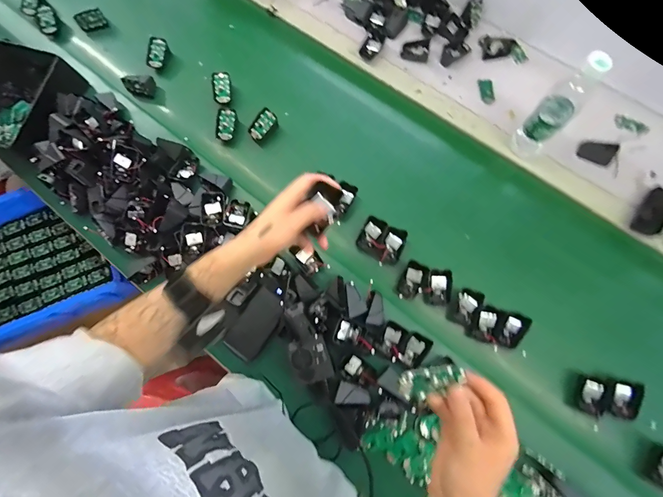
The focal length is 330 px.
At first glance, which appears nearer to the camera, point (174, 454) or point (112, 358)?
point (174, 454)

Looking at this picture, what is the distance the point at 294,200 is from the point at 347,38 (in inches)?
22.99

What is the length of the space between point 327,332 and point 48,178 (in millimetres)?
662

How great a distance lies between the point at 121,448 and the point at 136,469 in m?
0.026

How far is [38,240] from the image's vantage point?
1015 mm

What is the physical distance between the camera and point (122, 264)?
2.295 ft

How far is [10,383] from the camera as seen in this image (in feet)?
0.790

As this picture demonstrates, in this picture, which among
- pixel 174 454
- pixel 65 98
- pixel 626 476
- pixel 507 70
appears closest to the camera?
pixel 174 454

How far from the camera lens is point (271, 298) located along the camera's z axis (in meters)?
0.640

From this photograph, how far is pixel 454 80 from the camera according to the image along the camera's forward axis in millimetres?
785

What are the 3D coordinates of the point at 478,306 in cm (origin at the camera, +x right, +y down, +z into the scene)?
(27.4, 10.8, 61.8)

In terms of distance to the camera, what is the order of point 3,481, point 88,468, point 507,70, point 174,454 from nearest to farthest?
point 3,481, point 88,468, point 174,454, point 507,70

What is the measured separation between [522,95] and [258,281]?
72.3 centimetres

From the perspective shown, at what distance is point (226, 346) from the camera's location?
625 mm

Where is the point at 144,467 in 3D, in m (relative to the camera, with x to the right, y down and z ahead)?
(-0.126, 0.148, 0.224)

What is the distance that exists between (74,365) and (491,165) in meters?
0.775

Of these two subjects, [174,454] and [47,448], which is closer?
[47,448]

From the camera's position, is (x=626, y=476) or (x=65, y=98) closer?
(x=626, y=476)

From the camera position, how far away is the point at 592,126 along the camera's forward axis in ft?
2.395

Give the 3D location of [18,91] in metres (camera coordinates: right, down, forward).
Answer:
(-0.756, -0.378, 0.799)

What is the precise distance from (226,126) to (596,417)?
90.8 centimetres

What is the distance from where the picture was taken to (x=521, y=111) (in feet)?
2.443

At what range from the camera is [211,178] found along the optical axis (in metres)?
0.696
